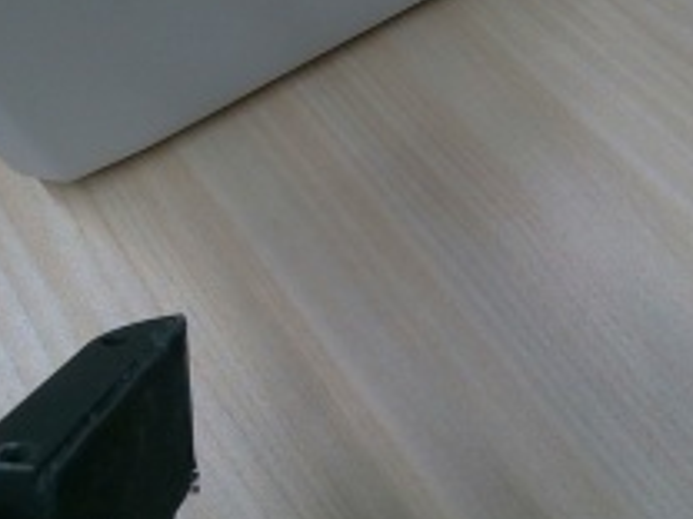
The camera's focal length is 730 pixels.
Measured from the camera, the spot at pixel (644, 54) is 0.18 m away.
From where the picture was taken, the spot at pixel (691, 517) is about 0.13 m away.
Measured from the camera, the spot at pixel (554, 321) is 0.15 m away.
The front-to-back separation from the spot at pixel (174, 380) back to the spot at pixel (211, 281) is 0.06 m.
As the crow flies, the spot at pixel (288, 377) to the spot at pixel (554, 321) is 0.06 m.
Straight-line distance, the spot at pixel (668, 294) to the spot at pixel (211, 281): 0.10 m.
